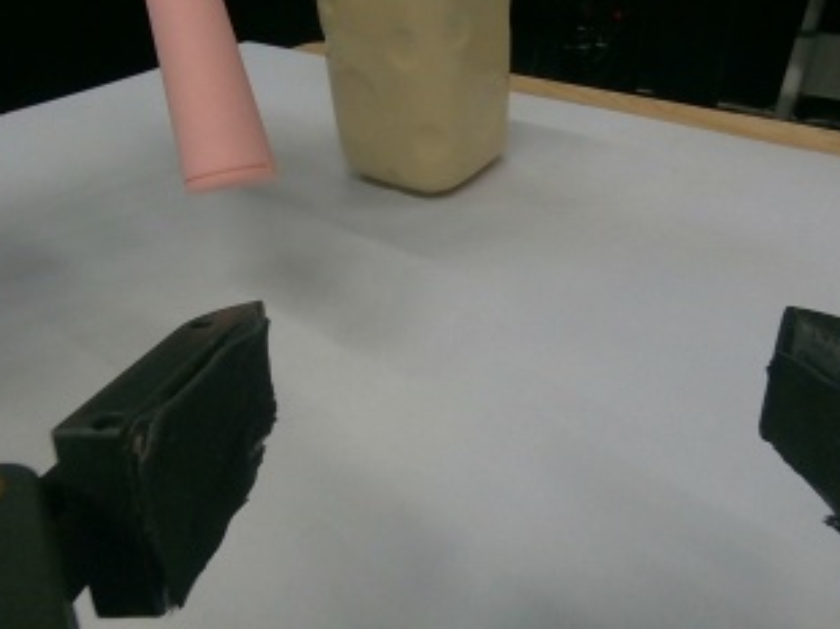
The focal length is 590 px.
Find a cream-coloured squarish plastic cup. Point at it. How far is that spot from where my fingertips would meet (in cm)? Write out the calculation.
Where the fingertips would meet: at (503, 337), depth ≈ 11.2 cm
Cream-coloured squarish plastic cup: at (415, 31), depth ≈ 27.6 cm
Ahead = object depth - fingertip depth = 27.6 - 11.2 = 16.4 cm
Right of the fingertips ≈ -2.8 cm
Down from the fingertips ≈ -13.4 cm
Distance = √(ahead² + right² + down²) = √(16.4² + (-2.8)² + (-13.4)²) = 21.4 cm
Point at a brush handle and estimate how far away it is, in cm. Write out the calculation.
Pixel: (220, 134)
Edges: (167, 87), (246, 70)
Span in the image = √((246 - 167)² + (87 - 70)²) = 81 px
Physical span ≈ 2.6 cm
Distance from the camera = focal length · physical span / span in the image = 590 · 2.6 / 81 = 18.9 cm
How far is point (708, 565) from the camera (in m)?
0.162
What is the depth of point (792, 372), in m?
0.085
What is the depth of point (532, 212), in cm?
32.0
